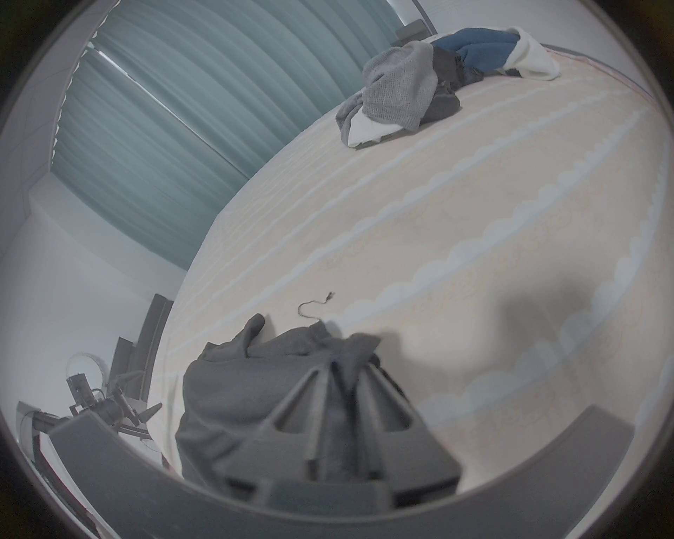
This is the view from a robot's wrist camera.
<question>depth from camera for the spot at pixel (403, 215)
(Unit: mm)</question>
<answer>150mm</answer>
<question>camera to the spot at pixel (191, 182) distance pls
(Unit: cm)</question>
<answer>125.5cm</answer>
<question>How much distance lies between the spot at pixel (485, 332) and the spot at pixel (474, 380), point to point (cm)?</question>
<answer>2.5cm</answer>
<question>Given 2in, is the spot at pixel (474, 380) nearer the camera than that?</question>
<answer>no</answer>
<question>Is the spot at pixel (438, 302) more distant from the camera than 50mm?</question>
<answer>yes</answer>
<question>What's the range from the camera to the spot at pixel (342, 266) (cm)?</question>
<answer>16.4cm</answer>
